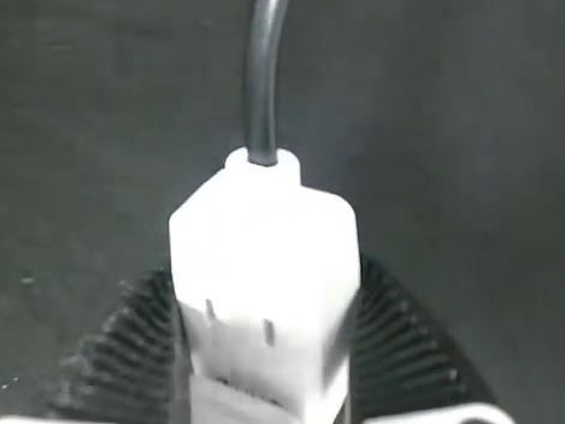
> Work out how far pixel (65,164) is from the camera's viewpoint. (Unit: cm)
About 14.4cm.
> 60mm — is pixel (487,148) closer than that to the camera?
Nope.
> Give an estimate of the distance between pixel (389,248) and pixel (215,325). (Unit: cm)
approx 6.4cm
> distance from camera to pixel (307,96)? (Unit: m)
I'd estimate 0.136m.
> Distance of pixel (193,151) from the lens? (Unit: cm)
Somewhere near 14.2cm.
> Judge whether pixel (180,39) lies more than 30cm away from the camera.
Nope.
